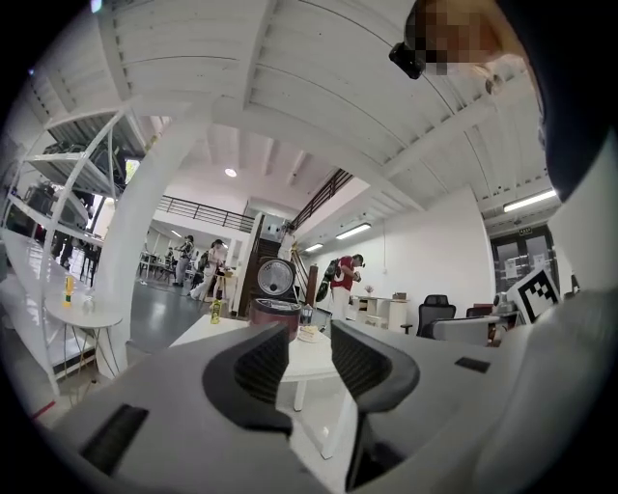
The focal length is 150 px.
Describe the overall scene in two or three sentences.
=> A fisheye view looks past two dark gripper jaws into a bright, white-walled indoor space with a high beamed ceiling and an upper level with railings. A pot-like appliance with its round lid open sits on a white table ahead, and a shelving rack stands on the left. Several people are standing in the background, and another person leans in at the upper right.
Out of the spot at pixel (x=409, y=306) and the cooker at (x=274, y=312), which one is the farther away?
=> The spot at pixel (x=409, y=306)
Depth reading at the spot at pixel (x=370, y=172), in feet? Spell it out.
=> Six feet
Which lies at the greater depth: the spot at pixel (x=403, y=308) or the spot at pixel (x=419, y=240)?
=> The spot at pixel (x=419, y=240)
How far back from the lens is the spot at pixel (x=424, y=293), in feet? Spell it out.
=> Seven feet
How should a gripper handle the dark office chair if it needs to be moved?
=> Hold it firmly by the backrest or an armrest and push it slowly so it doesn't tip.
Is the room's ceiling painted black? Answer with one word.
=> No
